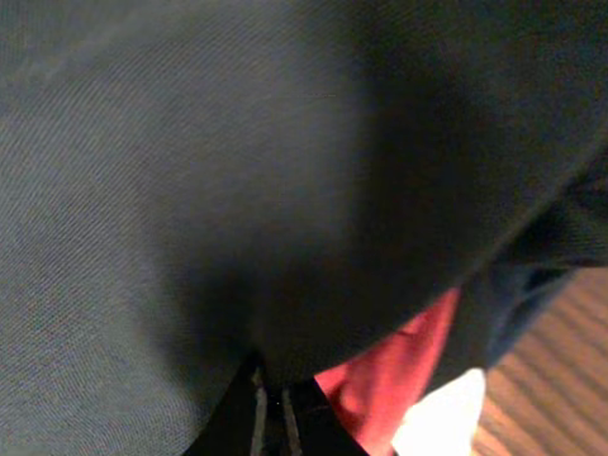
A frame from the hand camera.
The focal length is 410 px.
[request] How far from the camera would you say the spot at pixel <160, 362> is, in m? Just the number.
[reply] 0.088
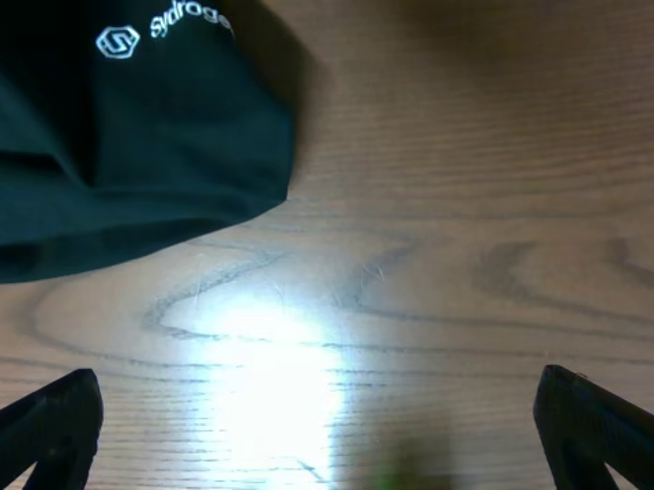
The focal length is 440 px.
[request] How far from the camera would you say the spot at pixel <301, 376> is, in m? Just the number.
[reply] 0.308
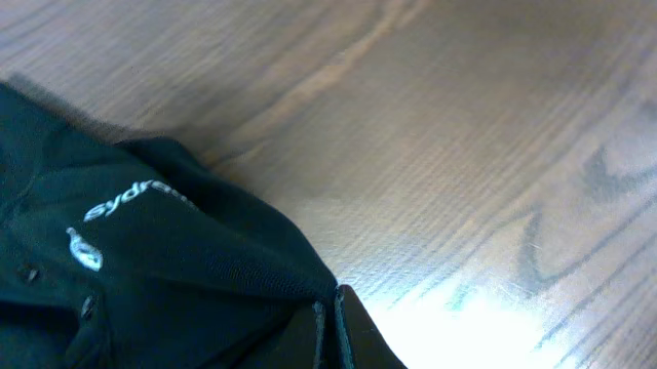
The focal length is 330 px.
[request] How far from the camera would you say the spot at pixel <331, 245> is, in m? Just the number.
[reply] 0.245
